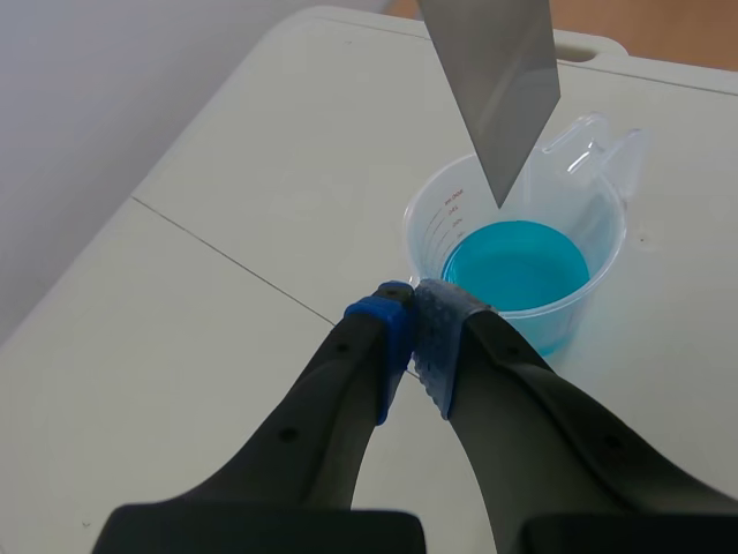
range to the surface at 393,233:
0.32 meters
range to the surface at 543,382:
0.07 meters
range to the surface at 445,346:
0.10 meters
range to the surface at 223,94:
0.46 meters
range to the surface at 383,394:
0.10 meters
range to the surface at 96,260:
0.41 meters
